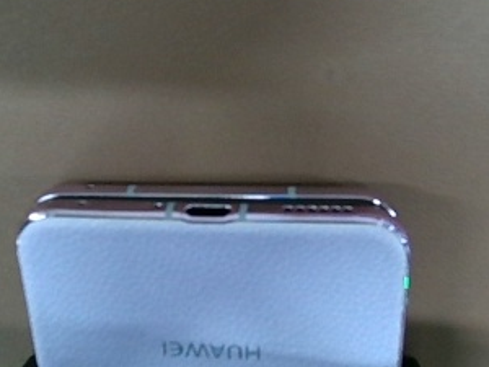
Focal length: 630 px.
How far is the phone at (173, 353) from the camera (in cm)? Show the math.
True size ≈ 7.1 cm
Opposite edges: (36, 353), (400, 353)
Size in pixels = 400 - 36 = 364 px
Distance from the camera = focal length * true size / size in pixels = 630 * 7.1 / 364 = 12.3 cm
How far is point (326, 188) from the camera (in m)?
0.125
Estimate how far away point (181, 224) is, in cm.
11.4
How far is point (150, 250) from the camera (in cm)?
11.6
